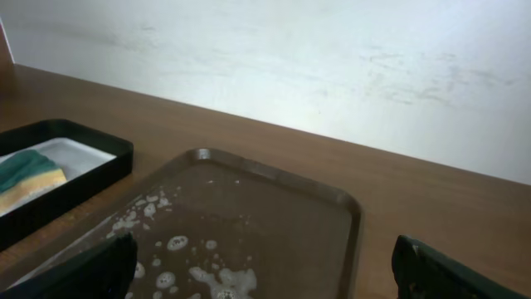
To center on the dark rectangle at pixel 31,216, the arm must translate left.
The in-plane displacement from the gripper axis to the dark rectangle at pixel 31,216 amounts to 25.3 cm left and 11.7 cm down.
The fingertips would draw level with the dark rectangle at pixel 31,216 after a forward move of 16.0 cm.
